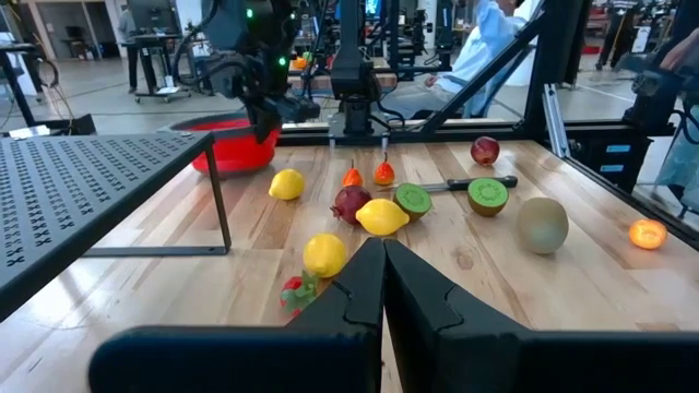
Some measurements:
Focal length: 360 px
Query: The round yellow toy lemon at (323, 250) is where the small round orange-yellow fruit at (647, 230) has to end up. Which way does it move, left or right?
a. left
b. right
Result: a
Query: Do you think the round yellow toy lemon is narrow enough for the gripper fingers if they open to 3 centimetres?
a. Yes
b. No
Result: b
